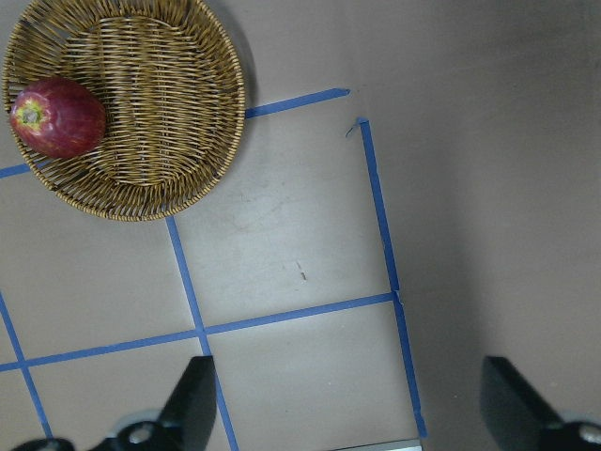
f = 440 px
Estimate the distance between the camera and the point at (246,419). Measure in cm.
55.6 cm
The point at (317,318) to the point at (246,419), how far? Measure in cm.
16.7 cm
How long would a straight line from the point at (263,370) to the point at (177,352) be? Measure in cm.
10.8 cm
